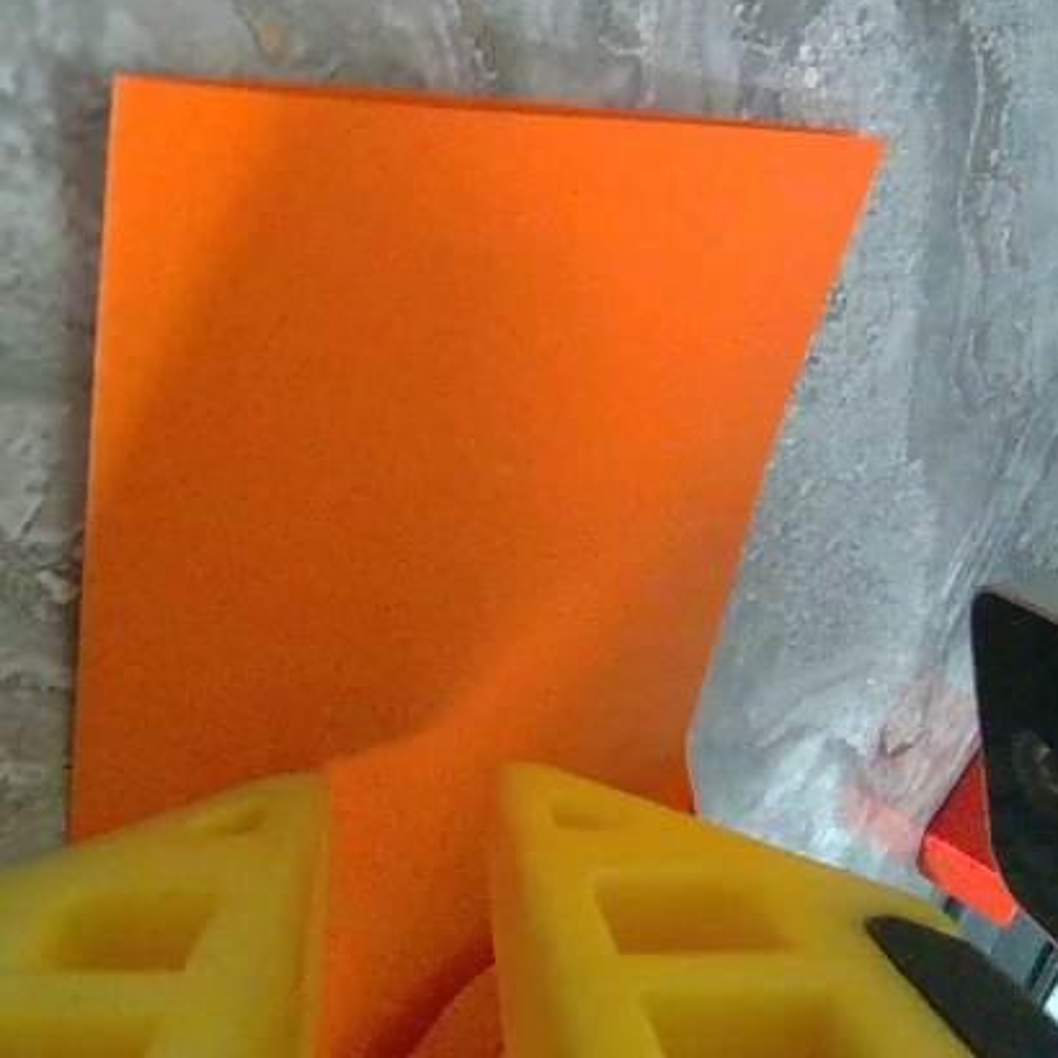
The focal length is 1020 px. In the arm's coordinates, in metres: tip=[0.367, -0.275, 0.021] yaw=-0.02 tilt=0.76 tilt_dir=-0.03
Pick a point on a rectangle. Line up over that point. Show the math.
Rectangle: pixel (450, 414)
Going straight down, the gripper lands at: (363, 792)
Error right in the image ~ 0.008 m
Error up in the image ~ 0.037 m
Image right, in the arm's axes = (cos(yaw), sin(yaw)) = (cos(-0.02), sin(-0.02)) = (1.000, -0.020)
Image up, in the arm's axes = (-sin(yaw), cos(yaw)) = (0.020, 1.000)
Move = error right * image right + error up * image up = 0.008 * (1.000, -0.020) + 0.037 * (0.020, 1.000) = (0.009, 0.037) m
New position = tip + move = (0.367, -0.275) + (0.009, 0.037) = (0.376, -0.238) m
Length of the move = sqrt(0.009**2 + 0.037**2) = 0.038 m
Lined up before moving (within 0.02 m)? 0.038 >= 0.02, so no
